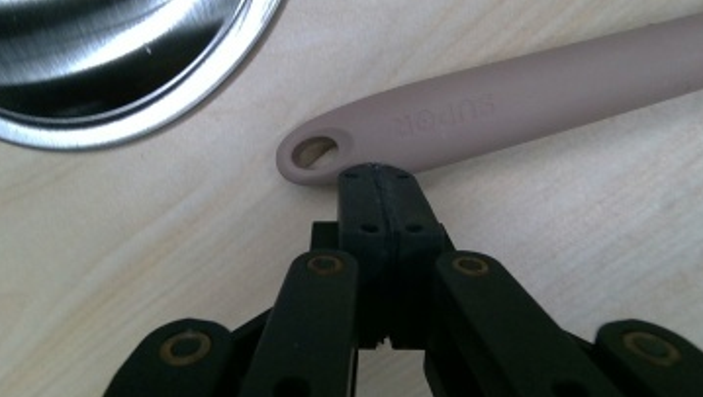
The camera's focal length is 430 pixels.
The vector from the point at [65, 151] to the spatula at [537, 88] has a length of 135 mm.
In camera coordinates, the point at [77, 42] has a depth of 123 mm.
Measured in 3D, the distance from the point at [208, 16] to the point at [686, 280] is 148 mm.
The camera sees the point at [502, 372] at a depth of 52 mm.
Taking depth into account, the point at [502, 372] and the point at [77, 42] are 139 mm apart.
